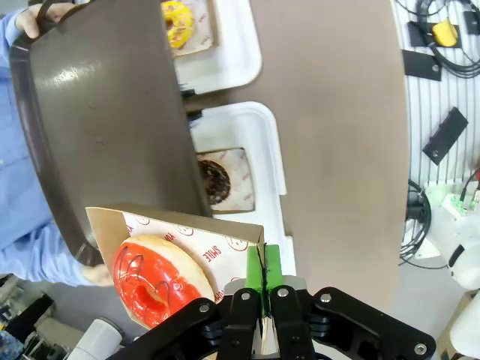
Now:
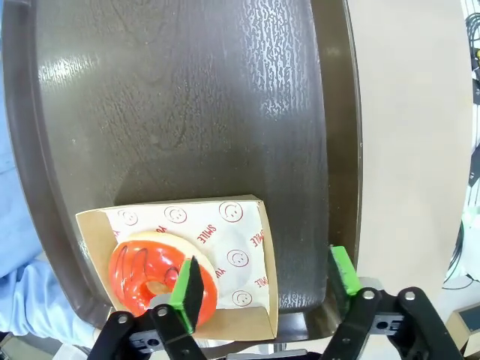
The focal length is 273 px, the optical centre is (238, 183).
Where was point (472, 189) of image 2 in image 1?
[440, 167]
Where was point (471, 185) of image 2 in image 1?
[436, 163]
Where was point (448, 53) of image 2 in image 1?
[370, 36]
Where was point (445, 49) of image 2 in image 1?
[367, 33]
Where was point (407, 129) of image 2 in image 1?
[327, 113]
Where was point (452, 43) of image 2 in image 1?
[376, 25]
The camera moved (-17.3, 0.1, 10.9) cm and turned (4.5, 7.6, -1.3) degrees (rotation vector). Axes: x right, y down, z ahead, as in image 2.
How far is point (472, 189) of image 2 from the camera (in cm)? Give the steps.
In image 1: (440, 167)
Lens distortion: too large to triangulate
Depth ≈ 52.3 cm
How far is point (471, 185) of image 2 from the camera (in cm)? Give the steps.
In image 1: (436, 163)
Lens distortion: too large to triangulate
Depth ≈ 51.2 cm
